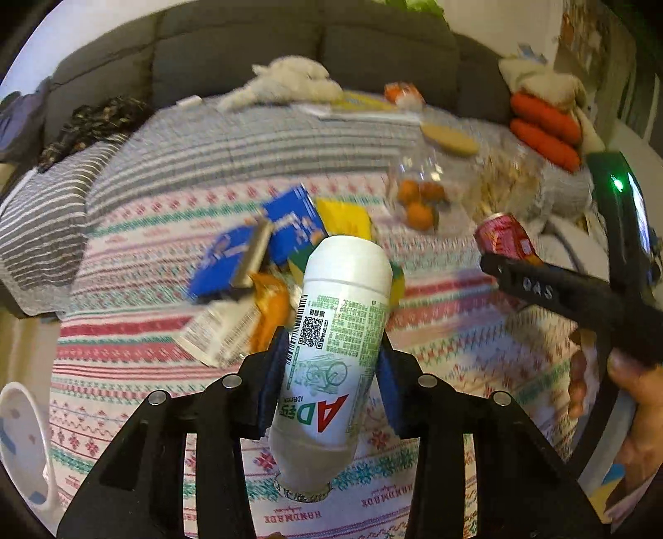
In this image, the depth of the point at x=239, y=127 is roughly 37 cm.
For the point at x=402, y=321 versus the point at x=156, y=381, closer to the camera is the point at x=156, y=381.
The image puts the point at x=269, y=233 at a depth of 25 cm.
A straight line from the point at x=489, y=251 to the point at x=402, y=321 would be 10 cm long.
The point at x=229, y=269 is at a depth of 20 cm.
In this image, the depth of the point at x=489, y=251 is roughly 19 cm.
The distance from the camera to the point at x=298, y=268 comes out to 21 cm.
